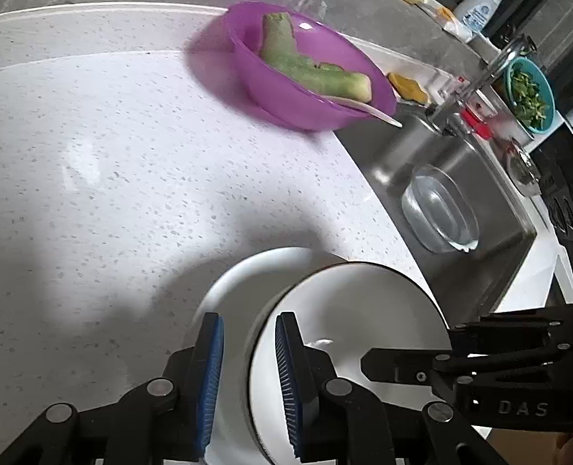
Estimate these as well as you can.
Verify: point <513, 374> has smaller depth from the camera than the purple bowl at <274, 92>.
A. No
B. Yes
B

